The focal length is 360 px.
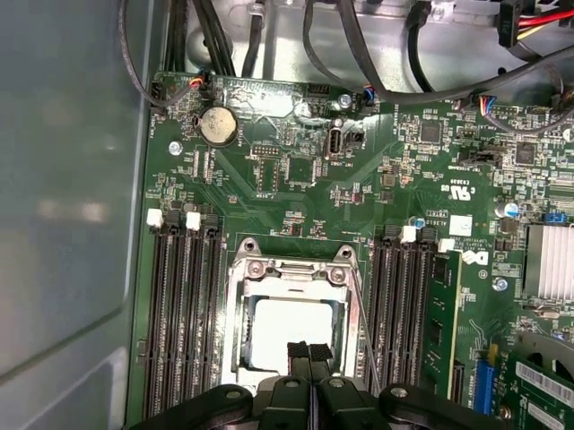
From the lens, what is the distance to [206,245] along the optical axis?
19.9 centimetres

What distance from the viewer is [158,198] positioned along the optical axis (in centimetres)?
20.2

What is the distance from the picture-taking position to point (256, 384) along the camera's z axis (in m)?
0.195

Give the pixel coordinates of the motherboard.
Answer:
(269,202)

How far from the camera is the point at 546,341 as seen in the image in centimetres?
16.7

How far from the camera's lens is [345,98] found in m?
0.204

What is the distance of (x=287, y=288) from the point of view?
19.7 cm

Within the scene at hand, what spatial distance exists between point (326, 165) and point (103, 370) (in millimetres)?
163

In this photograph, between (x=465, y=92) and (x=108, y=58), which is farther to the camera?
(x=465, y=92)

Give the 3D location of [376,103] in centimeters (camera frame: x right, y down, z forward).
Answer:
(5.2, -6.7, 20.5)

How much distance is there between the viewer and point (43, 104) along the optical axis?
11.6 centimetres

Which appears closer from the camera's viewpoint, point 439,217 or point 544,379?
point 544,379

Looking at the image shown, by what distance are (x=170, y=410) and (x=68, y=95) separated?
0.115 metres

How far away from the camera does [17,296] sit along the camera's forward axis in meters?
0.110

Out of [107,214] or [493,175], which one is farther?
[493,175]

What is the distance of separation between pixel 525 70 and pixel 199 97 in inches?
7.06

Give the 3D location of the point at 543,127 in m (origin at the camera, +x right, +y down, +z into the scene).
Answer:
(0.150, -0.054, 0.205)

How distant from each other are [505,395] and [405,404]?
0.123 meters

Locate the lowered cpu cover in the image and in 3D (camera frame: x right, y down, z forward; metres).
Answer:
(291, 269), at (0.003, 0.028, 0.198)
